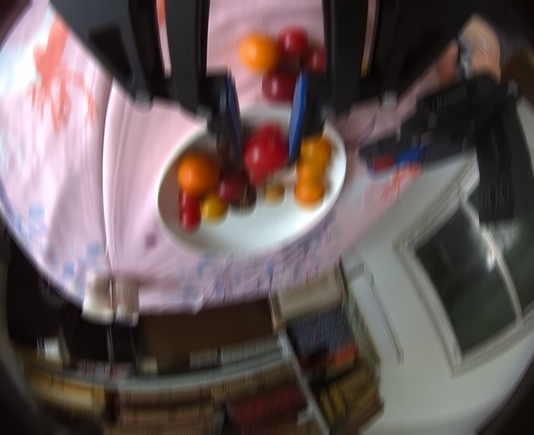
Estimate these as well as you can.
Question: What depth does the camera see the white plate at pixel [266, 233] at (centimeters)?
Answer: About 35.6 cm from the camera.

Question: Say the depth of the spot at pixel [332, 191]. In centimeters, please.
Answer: The spot at pixel [332, 191] sits about 31.1 cm away.

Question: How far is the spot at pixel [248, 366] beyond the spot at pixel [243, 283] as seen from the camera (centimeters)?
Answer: It's 38.8 cm deeper.

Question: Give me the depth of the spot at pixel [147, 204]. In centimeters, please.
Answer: Somewhere near 24.3 cm.

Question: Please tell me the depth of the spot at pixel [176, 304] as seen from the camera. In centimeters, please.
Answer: Somewhere near 53.8 cm.

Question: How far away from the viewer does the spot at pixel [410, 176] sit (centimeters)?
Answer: Looks like 41.6 cm.

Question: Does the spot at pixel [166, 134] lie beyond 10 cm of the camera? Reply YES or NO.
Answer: YES

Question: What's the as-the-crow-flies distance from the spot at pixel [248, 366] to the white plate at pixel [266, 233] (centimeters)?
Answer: Around 107.0 cm, point to point.

